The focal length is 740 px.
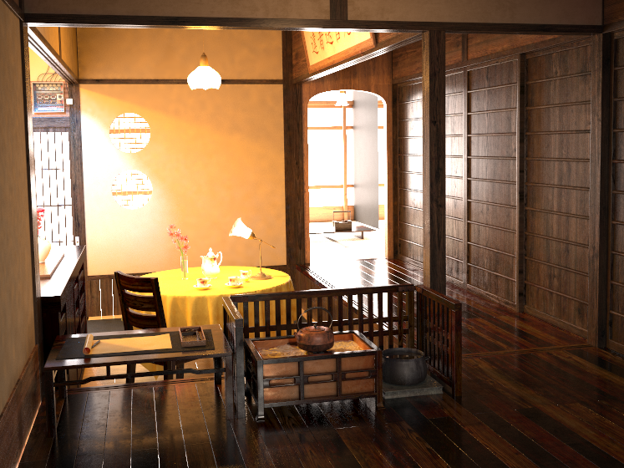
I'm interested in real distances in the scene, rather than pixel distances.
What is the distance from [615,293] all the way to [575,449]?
175cm

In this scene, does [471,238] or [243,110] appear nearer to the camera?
[471,238]

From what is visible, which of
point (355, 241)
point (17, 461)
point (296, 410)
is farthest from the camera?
point (355, 241)

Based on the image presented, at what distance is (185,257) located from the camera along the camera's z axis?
6.07 m

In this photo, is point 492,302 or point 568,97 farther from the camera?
point 492,302

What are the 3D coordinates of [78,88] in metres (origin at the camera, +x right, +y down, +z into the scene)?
(-2.41, -1.50, 7.57)

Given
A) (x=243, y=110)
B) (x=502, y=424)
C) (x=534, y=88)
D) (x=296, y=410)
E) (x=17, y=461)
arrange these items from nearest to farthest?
(x=17, y=461) → (x=502, y=424) → (x=296, y=410) → (x=534, y=88) → (x=243, y=110)

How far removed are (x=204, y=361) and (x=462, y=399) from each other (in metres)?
2.83

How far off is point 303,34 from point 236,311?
4.06 m

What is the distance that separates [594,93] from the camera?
4.71m

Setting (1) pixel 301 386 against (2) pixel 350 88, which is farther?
(2) pixel 350 88

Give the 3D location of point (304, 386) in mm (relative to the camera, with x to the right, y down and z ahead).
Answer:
(-38, 760, 3730)

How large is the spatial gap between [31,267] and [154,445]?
47.1 inches

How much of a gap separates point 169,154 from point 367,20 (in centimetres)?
409

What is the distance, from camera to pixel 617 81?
4.59 meters

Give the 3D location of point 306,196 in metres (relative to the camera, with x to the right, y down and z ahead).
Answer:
(-0.07, -0.42, 8.27)

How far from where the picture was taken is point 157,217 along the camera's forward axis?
7913mm

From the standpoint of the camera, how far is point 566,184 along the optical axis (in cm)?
520

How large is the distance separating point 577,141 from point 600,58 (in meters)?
0.63

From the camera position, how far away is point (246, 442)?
3.40m

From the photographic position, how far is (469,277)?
264 inches

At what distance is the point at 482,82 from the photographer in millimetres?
6258

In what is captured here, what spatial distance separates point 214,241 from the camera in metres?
8.09
